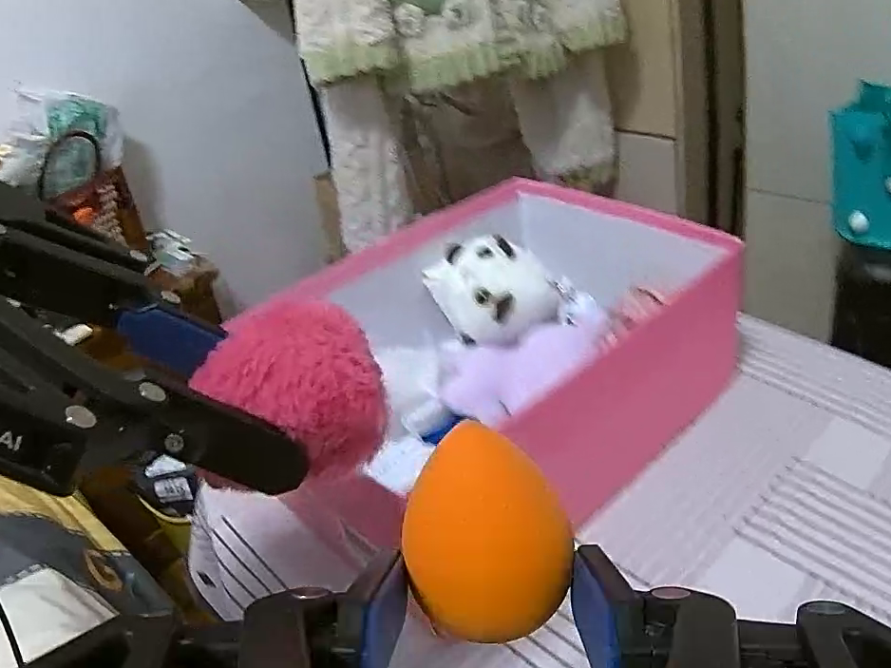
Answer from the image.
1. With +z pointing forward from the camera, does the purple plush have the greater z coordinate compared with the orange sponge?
yes
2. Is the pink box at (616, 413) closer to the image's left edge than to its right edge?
no
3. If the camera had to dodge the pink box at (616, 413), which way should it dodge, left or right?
left
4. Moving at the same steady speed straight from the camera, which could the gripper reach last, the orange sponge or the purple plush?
the purple plush
